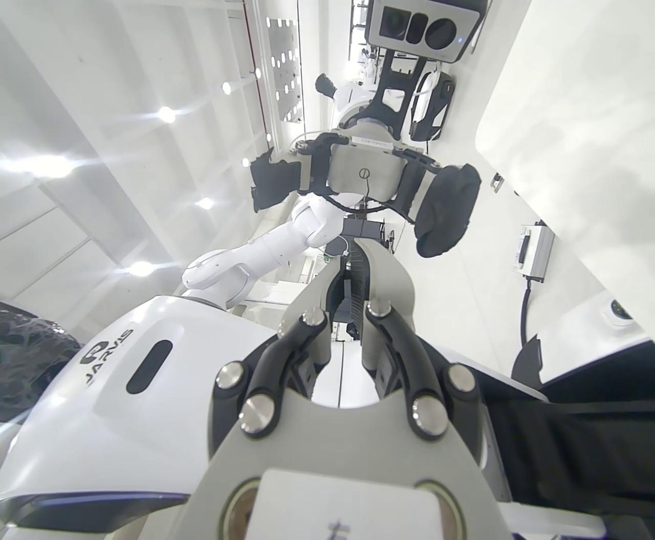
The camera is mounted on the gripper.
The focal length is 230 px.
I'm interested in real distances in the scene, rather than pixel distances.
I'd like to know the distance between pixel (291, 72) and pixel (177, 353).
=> 7.84 m
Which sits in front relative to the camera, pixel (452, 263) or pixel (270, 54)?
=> pixel (452, 263)
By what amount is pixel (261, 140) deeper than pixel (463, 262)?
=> 4.90 m
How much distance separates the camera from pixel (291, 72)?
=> 6.20 m
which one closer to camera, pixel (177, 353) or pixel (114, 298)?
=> pixel (177, 353)
